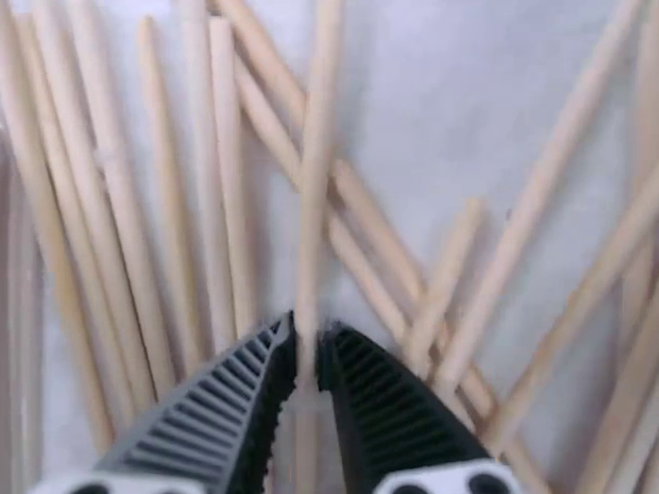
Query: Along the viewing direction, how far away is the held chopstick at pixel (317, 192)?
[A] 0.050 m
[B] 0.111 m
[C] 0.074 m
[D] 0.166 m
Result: B
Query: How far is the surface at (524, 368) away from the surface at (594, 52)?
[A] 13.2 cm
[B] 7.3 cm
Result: B
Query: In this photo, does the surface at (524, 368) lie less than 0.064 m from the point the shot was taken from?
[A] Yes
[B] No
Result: B
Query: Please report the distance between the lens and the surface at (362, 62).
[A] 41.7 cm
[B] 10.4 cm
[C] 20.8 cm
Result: B
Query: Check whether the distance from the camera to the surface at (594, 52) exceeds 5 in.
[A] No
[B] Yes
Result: A
